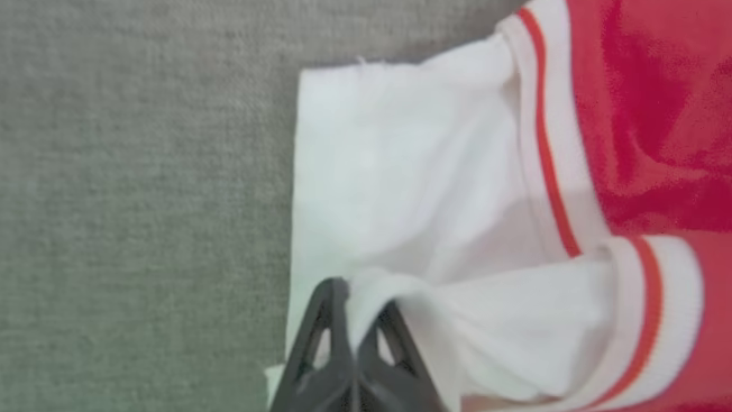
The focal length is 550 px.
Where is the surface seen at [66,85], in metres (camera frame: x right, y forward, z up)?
(-0.059, 0.110, 0.024)

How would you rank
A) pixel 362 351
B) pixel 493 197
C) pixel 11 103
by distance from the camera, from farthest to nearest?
1. pixel 493 197
2. pixel 11 103
3. pixel 362 351

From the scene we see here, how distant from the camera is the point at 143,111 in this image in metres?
0.114

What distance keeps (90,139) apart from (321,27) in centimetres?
5.5

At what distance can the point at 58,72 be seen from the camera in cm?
11.0

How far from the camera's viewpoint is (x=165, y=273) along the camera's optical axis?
114 millimetres

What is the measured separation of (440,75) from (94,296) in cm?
9.0

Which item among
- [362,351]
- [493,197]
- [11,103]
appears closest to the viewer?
[362,351]

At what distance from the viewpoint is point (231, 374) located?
118 millimetres

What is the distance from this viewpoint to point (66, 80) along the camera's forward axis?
110 mm

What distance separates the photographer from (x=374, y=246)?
0.124 meters

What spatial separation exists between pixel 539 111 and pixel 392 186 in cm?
4.3

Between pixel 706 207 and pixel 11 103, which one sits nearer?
pixel 11 103

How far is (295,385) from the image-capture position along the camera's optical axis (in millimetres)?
76

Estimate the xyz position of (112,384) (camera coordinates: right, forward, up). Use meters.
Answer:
(-0.052, 0.111, -0.037)

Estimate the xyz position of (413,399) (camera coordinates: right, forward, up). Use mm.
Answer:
(7, 72, -26)

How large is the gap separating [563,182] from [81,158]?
0.110 metres

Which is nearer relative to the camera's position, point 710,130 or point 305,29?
point 305,29

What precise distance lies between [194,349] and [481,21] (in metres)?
0.102

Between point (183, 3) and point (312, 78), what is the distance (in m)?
0.031

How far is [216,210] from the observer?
0.384ft

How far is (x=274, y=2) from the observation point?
0.404ft

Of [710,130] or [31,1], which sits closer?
[31,1]
